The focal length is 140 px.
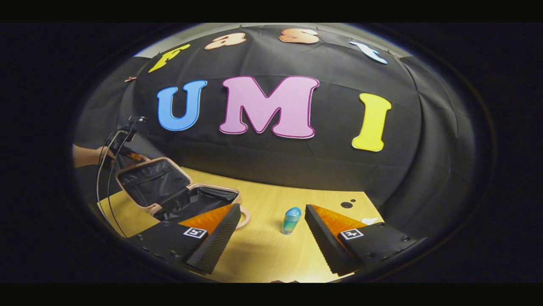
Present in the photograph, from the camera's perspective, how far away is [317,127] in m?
0.48

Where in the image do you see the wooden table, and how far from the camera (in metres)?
[263,250], 0.291 metres

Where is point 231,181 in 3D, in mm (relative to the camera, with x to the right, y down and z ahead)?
(-209, 143, 656)

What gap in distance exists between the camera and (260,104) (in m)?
0.47

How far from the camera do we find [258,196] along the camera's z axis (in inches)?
22.14

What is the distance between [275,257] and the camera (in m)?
0.27

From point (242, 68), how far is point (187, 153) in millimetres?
535

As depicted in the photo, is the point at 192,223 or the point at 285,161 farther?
the point at 285,161

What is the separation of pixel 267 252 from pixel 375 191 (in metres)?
0.67

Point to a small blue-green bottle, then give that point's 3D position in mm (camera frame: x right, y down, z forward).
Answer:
(291, 221), at (48, 186, 304)

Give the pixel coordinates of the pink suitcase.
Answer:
(169, 191)

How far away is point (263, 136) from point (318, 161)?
0.26 metres

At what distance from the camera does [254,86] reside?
446 millimetres

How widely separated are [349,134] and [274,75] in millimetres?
393

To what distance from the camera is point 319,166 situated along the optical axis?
1.806ft

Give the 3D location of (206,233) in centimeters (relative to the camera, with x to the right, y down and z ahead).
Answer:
(-4.6, 6.0, 7.1)

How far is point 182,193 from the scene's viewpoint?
43.1 cm

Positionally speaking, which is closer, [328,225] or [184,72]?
[328,225]

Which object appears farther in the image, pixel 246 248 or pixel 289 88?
pixel 289 88

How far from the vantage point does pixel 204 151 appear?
0.59 meters
